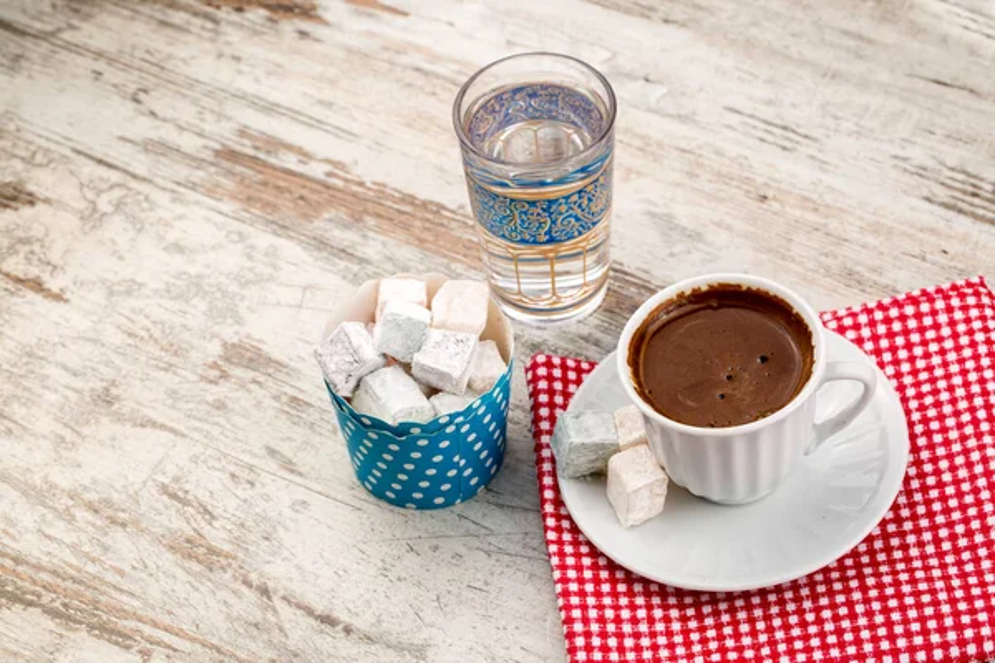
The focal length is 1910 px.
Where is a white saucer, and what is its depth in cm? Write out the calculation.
Position in the image: (762, 524)
Edge pixels: (589, 537), (904, 464)
Size in pixels = sqrt((904 - 589)^2 + (537 - 464)^2) = 323 px
Physical size ≈ 10.6 cm
Distance from the camera = focal length * physical size / size in pixels = 1910 * 10.6 / 323 = 62.7 cm
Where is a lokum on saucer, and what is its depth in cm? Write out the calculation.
Position in the image: (635, 486)
Edge pixels: (634, 446), (637, 524)
Size in pixels = sqrt((637 - 634)^2 + (524 - 446)^2) = 78 px
Physical size ≈ 2.5 cm
Distance from the camera = focal length * physical size / size in pixels = 1910 * 2.5 / 78 = 61.2 cm
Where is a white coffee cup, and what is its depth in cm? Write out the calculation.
Position in the image: (757, 440)
Edge pixels: (650, 446), (873, 370)
Size in pixels = sqrt((873 - 650)^2 + (446 - 370)^2) = 236 px
Physical size ≈ 7.4 cm
Distance from the camera = focal length * physical size / size in pixels = 1910 * 7.4 / 236 = 59.9 cm
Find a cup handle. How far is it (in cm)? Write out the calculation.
Position in the image: (849, 408)
Edge pixels: (806, 454), (863, 363)
Size in pixels = sqrt((863 - 806)^2 + (454 - 363)^2) = 107 px
Physical size ≈ 3.4 cm
Distance from the camera = focal length * physical size / size in pixels = 1910 * 3.4 / 107 = 60.7 cm
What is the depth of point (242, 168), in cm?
77.9
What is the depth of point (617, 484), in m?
0.625
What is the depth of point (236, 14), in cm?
84.6
